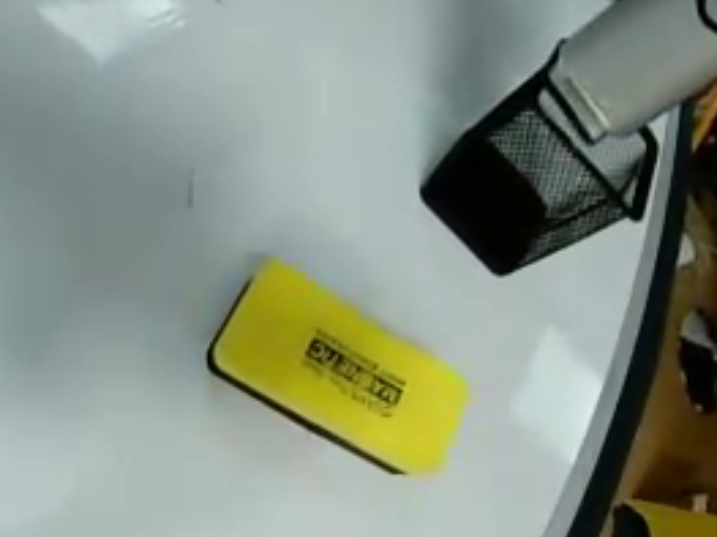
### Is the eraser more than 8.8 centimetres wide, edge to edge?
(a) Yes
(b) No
(b)

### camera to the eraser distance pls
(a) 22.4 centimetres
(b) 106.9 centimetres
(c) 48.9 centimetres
(a)

